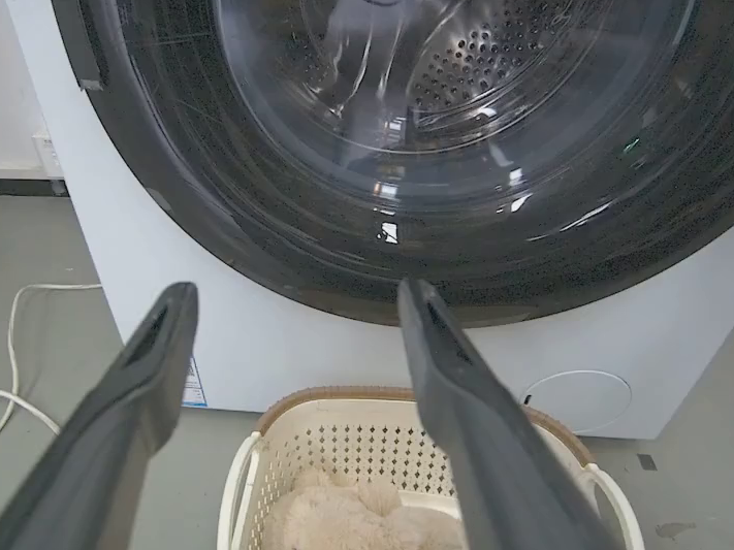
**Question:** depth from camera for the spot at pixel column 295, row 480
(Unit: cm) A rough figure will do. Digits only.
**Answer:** 51

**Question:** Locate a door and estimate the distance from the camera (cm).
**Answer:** column 482, row 253, 40 centimeters

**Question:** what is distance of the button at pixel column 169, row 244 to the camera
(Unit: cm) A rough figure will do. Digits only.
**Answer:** Not visible.

